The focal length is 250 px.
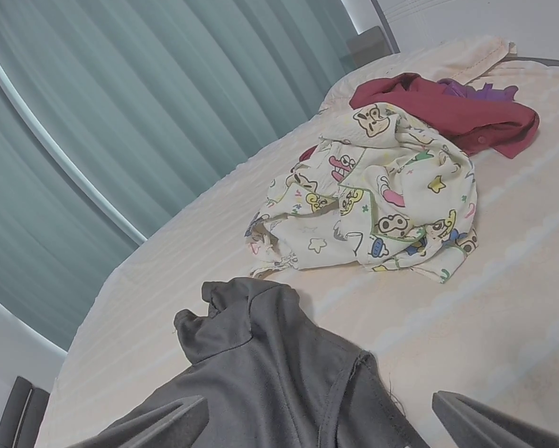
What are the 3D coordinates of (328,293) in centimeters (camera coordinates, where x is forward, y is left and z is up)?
(25.3, -5.3, -7.4)

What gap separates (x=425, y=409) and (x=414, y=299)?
96 millimetres

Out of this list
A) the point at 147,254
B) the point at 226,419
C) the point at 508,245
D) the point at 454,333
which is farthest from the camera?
the point at 147,254

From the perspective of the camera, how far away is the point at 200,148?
4.649 feet

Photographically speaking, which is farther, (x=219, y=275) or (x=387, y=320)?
(x=219, y=275)

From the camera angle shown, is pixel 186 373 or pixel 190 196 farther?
pixel 190 196

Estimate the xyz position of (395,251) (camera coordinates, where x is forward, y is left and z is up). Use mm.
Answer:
(213, -108, -23)

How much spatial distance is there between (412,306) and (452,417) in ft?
0.47

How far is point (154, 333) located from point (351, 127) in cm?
48.7

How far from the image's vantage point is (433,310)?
0.17m

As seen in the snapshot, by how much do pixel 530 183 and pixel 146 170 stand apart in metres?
1.63

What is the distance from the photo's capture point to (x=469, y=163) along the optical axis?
0.21 metres

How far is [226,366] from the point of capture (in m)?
0.24

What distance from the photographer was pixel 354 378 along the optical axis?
15.8 cm

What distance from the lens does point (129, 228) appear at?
150.5 cm

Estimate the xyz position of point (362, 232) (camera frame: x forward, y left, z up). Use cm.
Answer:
(23.9, -8.3, -0.7)

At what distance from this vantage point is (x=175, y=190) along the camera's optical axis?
1.48m

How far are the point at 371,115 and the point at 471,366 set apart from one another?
28.4 cm

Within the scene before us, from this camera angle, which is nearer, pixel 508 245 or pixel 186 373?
pixel 508 245

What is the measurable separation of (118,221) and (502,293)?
5.911 ft

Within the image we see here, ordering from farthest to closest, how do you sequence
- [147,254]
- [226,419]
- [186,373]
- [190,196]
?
[190,196], [147,254], [186,373], [226,419]

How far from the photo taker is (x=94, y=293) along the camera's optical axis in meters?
1.64

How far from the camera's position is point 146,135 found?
1334 mm
